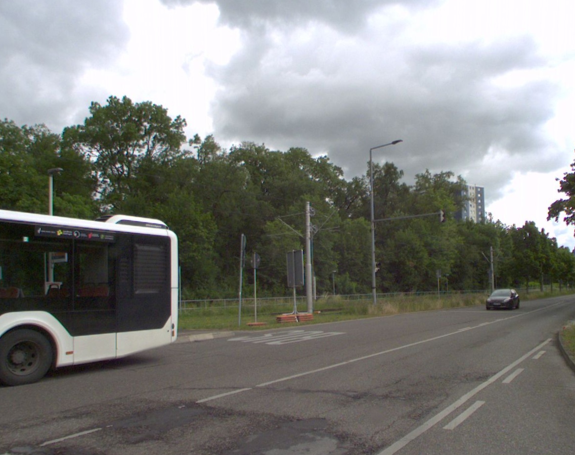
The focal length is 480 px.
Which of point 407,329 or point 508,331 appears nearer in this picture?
point 508,331

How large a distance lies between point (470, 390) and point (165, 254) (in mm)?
6973

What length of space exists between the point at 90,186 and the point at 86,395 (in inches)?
2739

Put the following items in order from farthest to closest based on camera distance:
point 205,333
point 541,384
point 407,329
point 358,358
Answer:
point 407,329 → point 205,333 → point 358,358 → point 541,384

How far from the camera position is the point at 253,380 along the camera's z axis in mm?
7970

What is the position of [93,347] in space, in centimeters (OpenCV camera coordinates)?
(-363, 226, 917)

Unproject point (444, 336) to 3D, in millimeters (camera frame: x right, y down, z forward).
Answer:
(5050, 3448, 14746)

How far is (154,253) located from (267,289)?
42.3 metres

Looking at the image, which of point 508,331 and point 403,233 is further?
point 403,233

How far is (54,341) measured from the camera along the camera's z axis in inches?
345

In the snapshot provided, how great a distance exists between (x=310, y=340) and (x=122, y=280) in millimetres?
6286

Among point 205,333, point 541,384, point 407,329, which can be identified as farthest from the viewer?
point 407,329

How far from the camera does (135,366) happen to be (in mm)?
10142

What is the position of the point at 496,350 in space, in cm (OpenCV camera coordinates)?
(514, 296, 1112)

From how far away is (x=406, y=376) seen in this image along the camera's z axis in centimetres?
807

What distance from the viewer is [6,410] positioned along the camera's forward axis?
6.49 metres

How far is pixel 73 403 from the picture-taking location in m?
6.70

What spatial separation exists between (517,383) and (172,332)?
6.99m

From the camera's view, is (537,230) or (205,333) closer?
(205,333)

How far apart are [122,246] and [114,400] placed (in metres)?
3.80

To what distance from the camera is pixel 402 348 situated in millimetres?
11918

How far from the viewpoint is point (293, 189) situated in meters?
65.7

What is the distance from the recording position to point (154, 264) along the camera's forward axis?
1058cm
